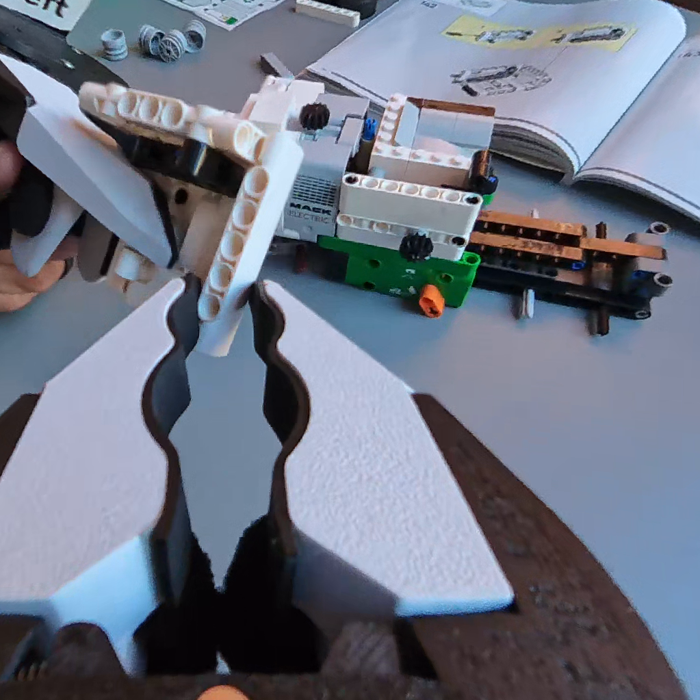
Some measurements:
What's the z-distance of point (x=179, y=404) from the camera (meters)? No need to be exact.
It's roughly 0.10 m from the lens.

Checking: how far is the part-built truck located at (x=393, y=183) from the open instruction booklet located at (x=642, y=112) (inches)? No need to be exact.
About 9 in.

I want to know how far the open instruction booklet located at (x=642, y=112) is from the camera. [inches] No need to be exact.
Its depth is about 15 in.

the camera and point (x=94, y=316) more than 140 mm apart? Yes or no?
yes

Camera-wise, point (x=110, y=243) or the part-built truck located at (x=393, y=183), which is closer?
I'd say point (x=110, y=243).

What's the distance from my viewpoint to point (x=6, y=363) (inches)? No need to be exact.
Roughly 9 in.

